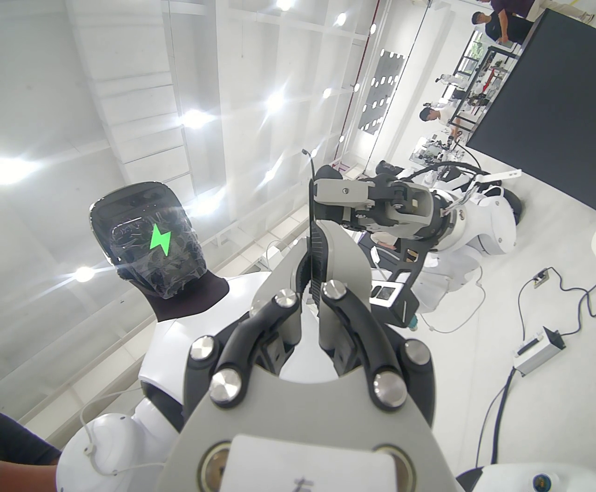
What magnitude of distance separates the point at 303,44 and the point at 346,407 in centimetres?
461.5

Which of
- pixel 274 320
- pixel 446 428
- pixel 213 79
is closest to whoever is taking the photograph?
pixel 274 320

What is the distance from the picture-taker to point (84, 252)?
94.45 inches

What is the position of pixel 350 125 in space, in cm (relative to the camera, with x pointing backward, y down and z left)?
(-571.3, -278.2, -109.4)

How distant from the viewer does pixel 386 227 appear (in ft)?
0.77

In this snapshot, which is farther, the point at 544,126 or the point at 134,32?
the point at 134,32

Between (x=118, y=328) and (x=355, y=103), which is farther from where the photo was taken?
(x=355, y=103)

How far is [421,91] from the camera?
192.55 inches

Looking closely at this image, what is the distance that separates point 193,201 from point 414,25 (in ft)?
18.25

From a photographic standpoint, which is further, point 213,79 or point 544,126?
point 213,79

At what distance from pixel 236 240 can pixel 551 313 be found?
4.25 metres

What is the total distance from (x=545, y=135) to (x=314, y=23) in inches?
151.18

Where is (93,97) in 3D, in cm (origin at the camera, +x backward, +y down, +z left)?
(-197.1, -135.2, 214.5)

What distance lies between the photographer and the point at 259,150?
387.3 cm

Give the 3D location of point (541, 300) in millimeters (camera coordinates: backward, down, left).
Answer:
(-1369, 431, -1498)

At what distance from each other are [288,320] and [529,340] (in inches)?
68.03

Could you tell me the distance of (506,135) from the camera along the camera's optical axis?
3.981 feet

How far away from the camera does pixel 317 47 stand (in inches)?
146.22

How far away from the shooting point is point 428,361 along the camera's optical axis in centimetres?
6.8

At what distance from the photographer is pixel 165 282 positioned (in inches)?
15.85

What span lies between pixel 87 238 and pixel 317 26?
14.770 ft

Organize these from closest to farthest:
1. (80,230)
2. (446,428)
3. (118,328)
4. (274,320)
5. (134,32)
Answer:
(274,320) → (446,428) → (134,32) → (80,230) → (118,328)

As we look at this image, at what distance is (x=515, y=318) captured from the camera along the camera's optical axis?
1493mm
